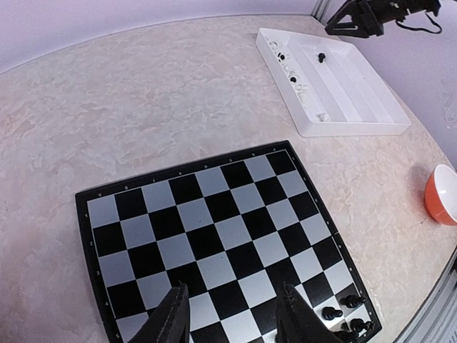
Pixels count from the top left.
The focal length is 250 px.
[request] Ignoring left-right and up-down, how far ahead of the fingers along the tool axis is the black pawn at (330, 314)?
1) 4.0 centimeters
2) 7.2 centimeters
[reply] 2
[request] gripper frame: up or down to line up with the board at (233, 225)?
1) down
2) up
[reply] 1
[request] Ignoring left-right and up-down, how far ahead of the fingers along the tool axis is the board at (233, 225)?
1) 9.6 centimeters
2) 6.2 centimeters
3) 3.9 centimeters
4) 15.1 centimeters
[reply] 4
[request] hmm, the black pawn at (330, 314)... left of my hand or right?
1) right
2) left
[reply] 1
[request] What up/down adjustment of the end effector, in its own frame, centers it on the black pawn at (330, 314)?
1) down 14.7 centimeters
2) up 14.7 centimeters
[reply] 1
